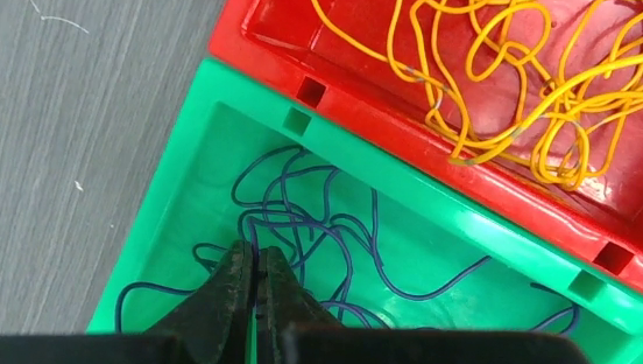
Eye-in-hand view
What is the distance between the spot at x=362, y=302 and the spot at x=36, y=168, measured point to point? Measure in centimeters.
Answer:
I'd say 18.8 centimeters.
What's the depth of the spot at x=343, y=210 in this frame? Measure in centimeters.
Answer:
Approximately 22.7 centimeters.
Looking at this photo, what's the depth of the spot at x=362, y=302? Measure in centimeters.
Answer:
It's 23.3 centimeters away.
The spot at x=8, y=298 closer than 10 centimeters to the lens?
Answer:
No
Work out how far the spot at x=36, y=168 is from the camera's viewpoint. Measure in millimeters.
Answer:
260 millimeters or so.
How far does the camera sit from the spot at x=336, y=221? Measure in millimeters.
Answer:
It's 229 millimeters away.
